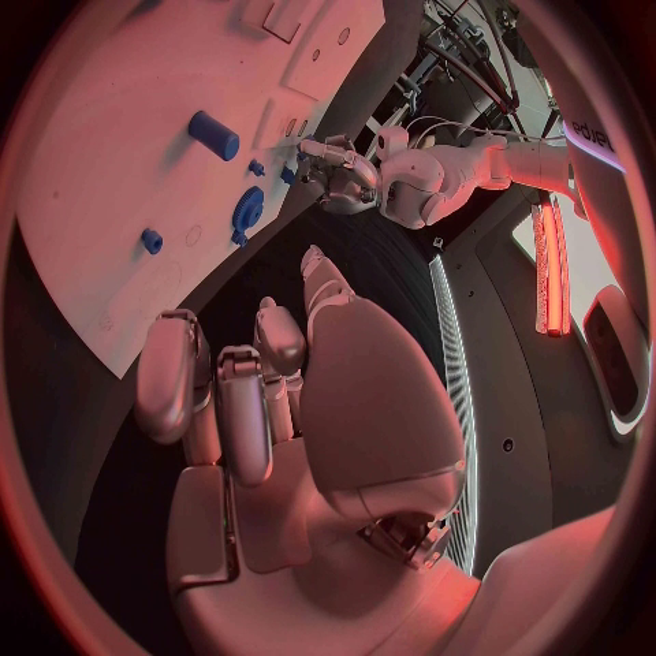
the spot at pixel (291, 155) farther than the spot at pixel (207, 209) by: 3.8 inches.
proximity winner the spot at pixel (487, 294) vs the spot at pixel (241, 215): The spot at pixel (241, 215).
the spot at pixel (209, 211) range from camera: 6.8 inches.
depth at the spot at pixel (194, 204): 5.5 inches.
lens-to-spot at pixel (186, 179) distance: 4.3 inches.
